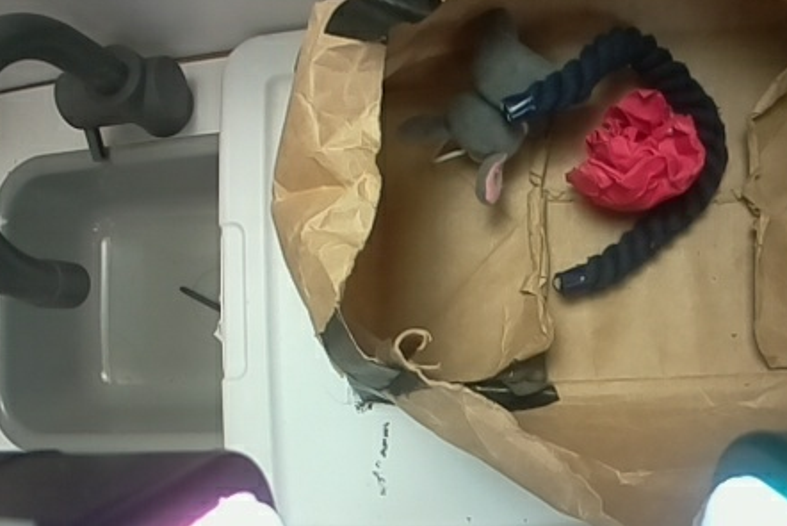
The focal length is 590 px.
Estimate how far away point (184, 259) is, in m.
0.39
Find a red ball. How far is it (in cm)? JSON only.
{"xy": [640, 152], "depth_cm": 25.0}
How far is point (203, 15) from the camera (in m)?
0.30
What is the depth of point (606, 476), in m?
0.18
